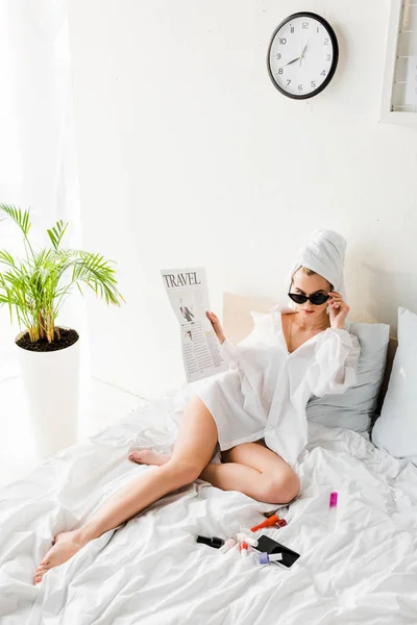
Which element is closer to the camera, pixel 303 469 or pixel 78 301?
pixel 303 469

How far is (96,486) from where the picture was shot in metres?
1.87

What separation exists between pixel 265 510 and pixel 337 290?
0.73 metres

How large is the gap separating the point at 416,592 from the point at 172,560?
1.87ft

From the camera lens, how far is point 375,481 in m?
1.82

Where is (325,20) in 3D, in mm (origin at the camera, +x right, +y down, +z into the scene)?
(369, -919, 1982)

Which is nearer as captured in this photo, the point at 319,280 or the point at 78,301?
the point at 319,280

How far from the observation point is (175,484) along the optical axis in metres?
1.83

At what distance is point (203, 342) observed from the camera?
81.5 inches

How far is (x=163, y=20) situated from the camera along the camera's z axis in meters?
2.41

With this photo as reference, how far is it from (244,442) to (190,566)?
1.93 ft

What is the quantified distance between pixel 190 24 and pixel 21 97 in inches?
42.4

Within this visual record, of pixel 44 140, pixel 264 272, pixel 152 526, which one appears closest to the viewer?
pixel 152 526

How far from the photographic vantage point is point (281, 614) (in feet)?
4.53

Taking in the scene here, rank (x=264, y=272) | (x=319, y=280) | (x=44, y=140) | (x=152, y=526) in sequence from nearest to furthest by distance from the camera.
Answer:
(x=152, y=526) < (x=319, y=280) < (x=264, y=272) < (x=44, y=140)

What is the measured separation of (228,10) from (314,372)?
1296mm

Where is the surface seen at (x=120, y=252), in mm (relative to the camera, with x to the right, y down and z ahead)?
(-405, -276, 2898)

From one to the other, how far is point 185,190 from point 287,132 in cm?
54

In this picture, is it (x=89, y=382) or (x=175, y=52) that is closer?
(x=175, y=52)

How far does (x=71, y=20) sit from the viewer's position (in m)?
2.74

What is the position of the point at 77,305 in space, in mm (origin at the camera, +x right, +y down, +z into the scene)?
(-723, -37, 3484)

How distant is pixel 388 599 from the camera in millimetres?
1396

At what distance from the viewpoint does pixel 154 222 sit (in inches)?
107
